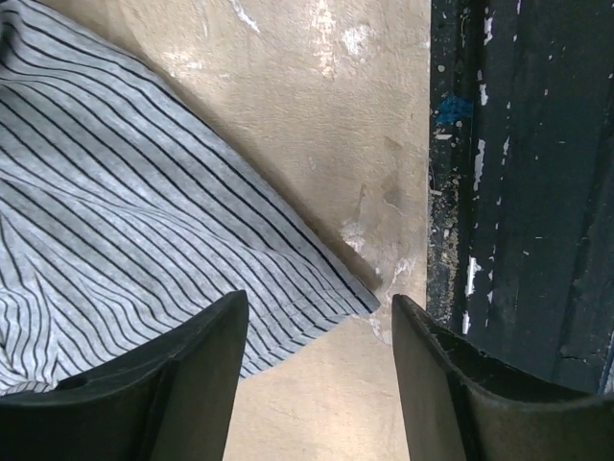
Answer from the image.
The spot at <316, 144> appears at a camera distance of 0.15 metres.
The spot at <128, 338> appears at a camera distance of 0.20 metres.
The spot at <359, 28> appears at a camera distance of 0.13 metres.
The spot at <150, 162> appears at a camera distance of 0.16 metres.
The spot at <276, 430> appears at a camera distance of 0.22 metres.
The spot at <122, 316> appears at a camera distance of 0.20 metres.
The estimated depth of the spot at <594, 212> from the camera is 0.14 metres.
